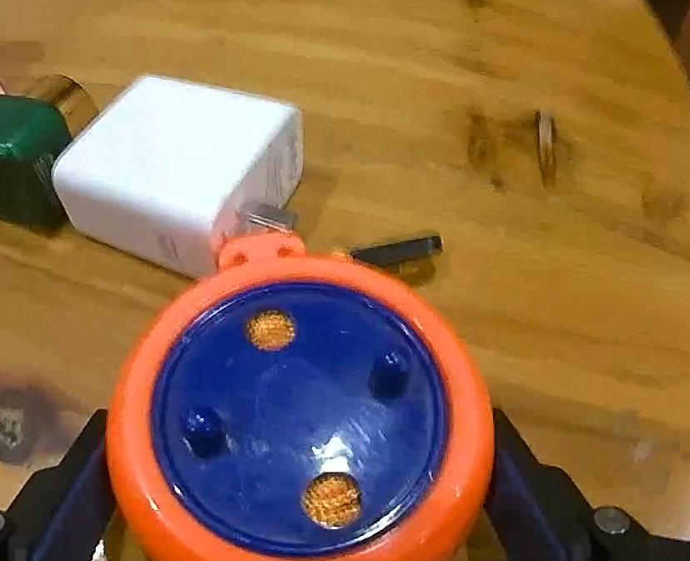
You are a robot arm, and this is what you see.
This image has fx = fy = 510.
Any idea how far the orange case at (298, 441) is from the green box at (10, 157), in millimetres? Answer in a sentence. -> Measured point to point, the orange case at (298, 441) and the green box at (10, 157) are 113 millimeters apart.
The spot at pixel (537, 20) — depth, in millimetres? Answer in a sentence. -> Along the camera's viewing axis, the spot at pixel (537, 20) is 258 millimeters out.
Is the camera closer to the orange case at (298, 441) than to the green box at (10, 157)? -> Yes
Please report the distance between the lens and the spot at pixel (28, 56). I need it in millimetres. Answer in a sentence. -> From the viewpoint of this photo, the spot at pixel (28, 56) is 209 millimeters away.
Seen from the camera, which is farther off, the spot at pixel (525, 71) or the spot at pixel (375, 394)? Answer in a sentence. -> From the camera's viewpoint, the farther of the spot at pixel (525, 71) and the spot at pixel (375, 394) is the spot at pixel (525, 71).
